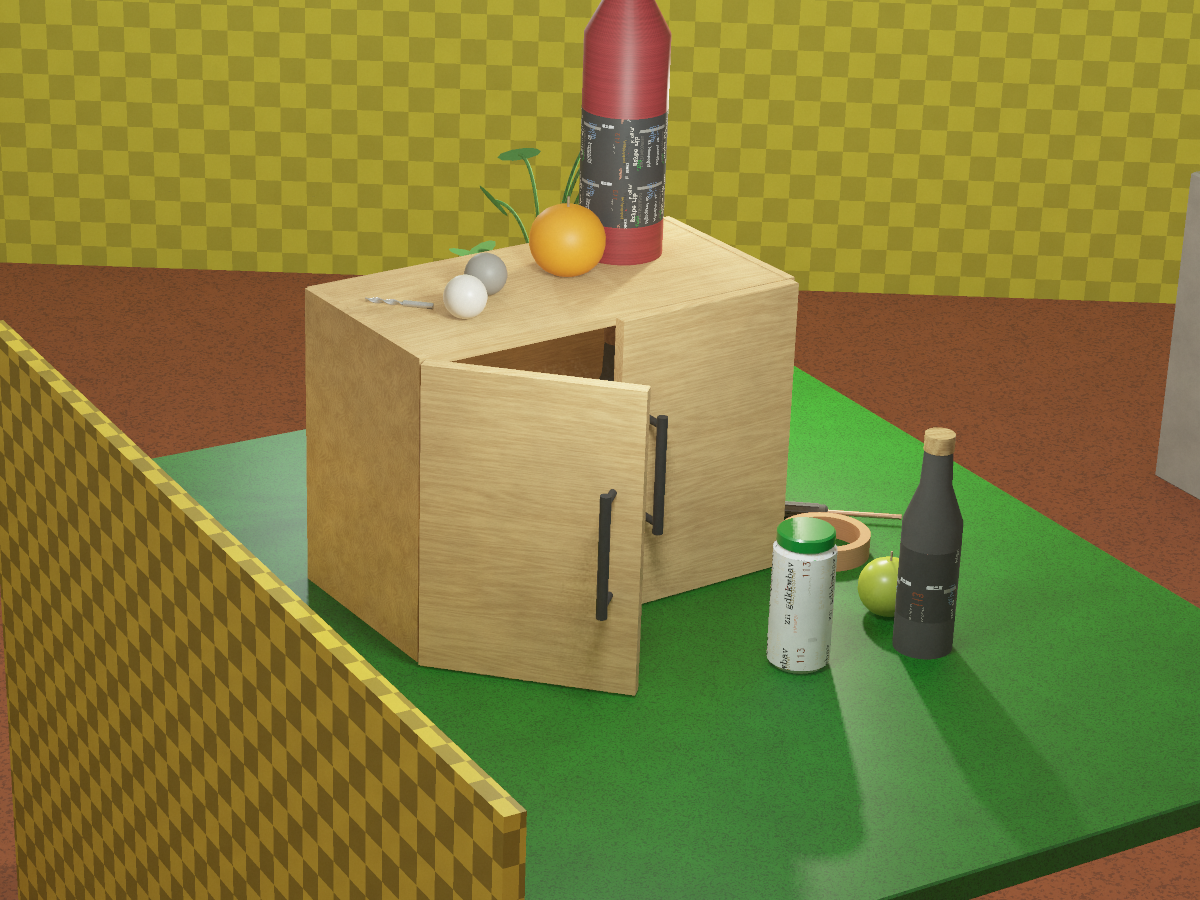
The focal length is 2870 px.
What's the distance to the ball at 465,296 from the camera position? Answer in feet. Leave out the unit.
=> 9.0
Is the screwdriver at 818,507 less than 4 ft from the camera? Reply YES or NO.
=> NO.
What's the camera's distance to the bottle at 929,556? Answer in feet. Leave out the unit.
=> 9.2
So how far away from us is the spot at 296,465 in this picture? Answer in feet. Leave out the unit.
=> 10.6
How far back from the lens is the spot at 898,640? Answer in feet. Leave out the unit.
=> 9.4
